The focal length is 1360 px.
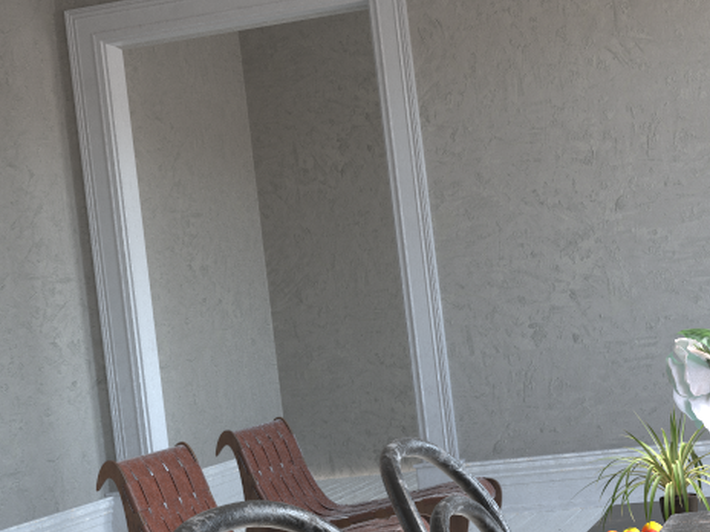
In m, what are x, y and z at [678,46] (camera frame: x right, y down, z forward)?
(1.61, -1.10, 6.66)

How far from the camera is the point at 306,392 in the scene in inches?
390

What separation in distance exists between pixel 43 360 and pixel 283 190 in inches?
119

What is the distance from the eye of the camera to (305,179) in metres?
9.92

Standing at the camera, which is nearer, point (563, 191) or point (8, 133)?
point (563, 191)

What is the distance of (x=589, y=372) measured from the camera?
682 centimetres

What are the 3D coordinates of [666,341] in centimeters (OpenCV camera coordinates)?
(156, 38, 668)

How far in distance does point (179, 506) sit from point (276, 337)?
517 cm

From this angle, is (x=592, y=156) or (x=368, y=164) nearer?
(x=592, y=156)

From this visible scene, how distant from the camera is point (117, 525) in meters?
7.70

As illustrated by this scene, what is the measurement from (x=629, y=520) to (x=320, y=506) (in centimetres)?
160

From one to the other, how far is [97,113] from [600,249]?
9.52 ft

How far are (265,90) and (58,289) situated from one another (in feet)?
9.73

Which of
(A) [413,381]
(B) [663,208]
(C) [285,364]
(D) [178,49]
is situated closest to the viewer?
(B) [663,208]

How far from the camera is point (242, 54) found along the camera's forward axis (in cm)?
1010

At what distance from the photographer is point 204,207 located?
30.4 ft

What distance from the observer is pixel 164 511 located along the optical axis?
4.75m

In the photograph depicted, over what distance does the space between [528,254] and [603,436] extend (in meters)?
1.01

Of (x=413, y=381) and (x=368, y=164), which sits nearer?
(x=413, y=381)

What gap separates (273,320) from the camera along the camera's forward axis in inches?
394

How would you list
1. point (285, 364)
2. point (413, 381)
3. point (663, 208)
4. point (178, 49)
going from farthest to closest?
point (285, 364) → point (178, 49) → point (413, 381) → point (663, 208)

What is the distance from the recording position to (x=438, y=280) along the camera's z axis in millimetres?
7107

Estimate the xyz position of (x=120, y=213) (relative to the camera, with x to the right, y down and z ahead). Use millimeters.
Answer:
(-1265, -285, 7736)
